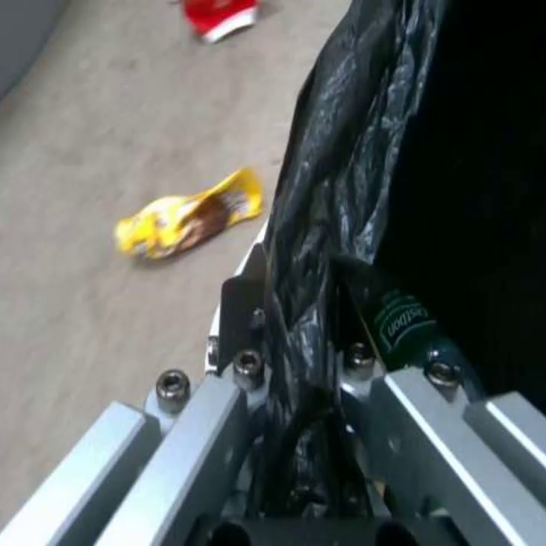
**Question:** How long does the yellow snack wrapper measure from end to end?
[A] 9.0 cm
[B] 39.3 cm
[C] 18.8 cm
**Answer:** [C] 18.8 cm

